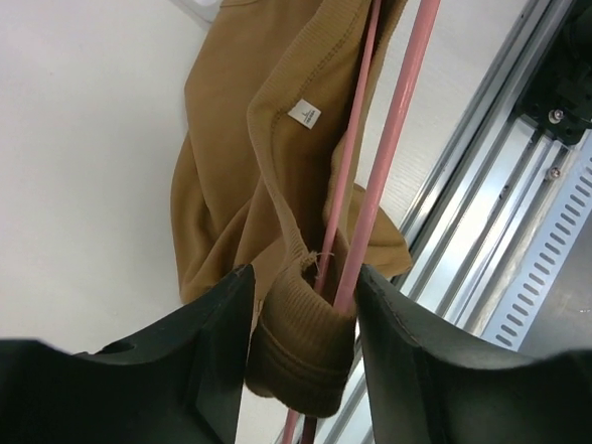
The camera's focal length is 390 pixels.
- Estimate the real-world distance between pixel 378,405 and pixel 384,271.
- Looks like 22.5 cm.
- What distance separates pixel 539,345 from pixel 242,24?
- I get 38.0 cm.
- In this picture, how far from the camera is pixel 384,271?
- Pixel 384,271 sits about 32.5 cm away.
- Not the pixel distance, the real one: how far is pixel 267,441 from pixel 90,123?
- The distance is about 29.9 cm.
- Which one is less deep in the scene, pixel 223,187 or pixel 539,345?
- That would be pixel 223,187.
